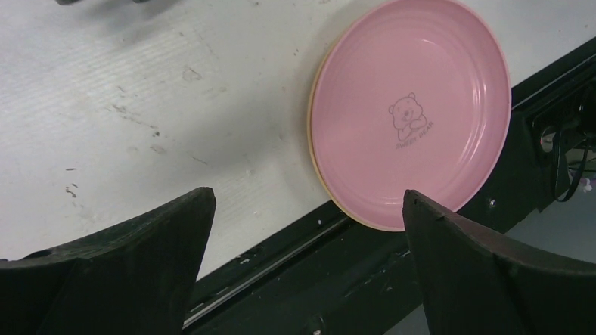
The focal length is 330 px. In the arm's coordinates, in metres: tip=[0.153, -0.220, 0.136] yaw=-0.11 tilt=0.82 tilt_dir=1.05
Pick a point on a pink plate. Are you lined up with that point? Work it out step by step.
Pink plate: pixel (408, 107)
Going straight down, the gripper lands at: (251, 156)
Offset right in the image ≈ 0.142 m
Offset up in the image ≈ 0.040 m
Image right, in the arm's axes = (cos(yaw), sin(yaw)) = (cos(-0.11), sin(-0.11)) = (0.994, -0.110)
Image up, in the arm's axes = (-sin(yaw), cos(yaw)) = (0.110, 0.994)
Move = offset right * image right + offset up * image up = 0.142 * (0.994, -0.110) + 0.040 * (0.110, 0.994) = (0.146, 0.024) m
New position = tip + move = (0.153, -0.220) + (0.146, 0.024) = (0.299, -0.196) m
Distance to move = sqrt(0.146^2 + 0.024^2) = 0.148 m
Lined up (within 0.02 m)? 0.148 >= 0.02, so no
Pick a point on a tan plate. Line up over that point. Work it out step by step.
Tan plate: pixel (334, 200)
Going straight down, the gripper lands at: (251, 156)
Offset right in the image ≈ 0.062 m
Offset up in the image ≈ -0.035 m
Image right, in the arm's axes = (cos(yaw), sin(yaw)) = (cos(-0.11), sin(-0.11)) = (0.994, -0.110)
Image up, in the arm's axes = (-sin(yaw), cos(yaw)) = (0.110, 0.994)
Move = offset right * image right + offset up * image up = 0.062 * (0.994, -0.110) + (-0.035) * (0.110, 0.994) = (0.058, -0.042) m
New position = tip + move = (0.153, -0.220) + (0.058, -0.042) = (0.211, -0.262) m
Distance to move = sqrt(0.058^2 + (-0.042)^2) = 0.072 m
Already lined up (within 0.02 m)? 0.072 >= 0.02, so no
